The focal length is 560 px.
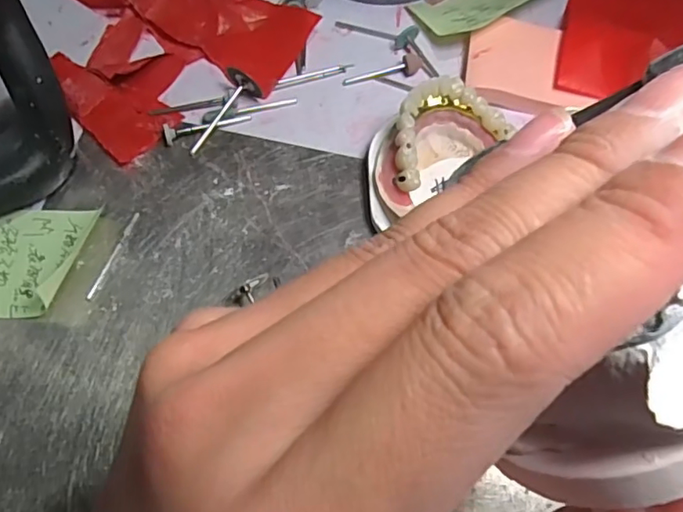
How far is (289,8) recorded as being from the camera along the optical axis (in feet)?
0.975

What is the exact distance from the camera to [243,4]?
0.972 feet

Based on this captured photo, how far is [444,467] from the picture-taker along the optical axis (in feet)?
0.213

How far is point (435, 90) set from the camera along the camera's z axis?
241 millimetres

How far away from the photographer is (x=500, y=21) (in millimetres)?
290

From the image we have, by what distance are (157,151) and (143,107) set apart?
0.029 metres

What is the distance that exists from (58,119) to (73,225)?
0.046 meters

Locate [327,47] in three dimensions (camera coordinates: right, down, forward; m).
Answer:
(-0.008, -0.112, 0.296)

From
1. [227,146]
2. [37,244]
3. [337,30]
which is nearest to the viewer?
[37,244]

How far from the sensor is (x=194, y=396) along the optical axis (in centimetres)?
8.0

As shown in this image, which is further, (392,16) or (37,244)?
(392,16)

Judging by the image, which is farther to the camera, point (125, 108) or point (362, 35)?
point (362, 35)

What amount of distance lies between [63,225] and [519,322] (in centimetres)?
22.9

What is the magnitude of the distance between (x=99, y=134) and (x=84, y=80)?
3.8cm

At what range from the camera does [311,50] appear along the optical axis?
11.59 inches

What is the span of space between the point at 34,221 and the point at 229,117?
101mm

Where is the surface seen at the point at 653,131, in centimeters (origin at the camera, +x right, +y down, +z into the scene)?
(4.6, -1.8, 8.4)

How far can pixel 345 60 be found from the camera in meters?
0.294

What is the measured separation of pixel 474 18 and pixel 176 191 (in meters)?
0.180

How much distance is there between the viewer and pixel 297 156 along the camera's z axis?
265 millimetres

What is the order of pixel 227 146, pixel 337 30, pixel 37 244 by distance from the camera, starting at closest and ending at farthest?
1. pixel 37 244
2. pixel 227 146
3. pixel 337 30

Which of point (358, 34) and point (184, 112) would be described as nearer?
point (184, 112)

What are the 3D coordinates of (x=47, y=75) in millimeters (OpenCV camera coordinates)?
(-122, -75, 226)
